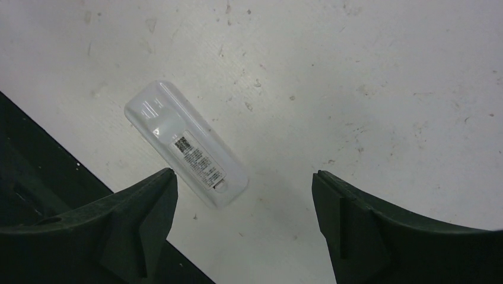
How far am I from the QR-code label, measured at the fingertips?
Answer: The QR-code label is 10.2 centimetres away.
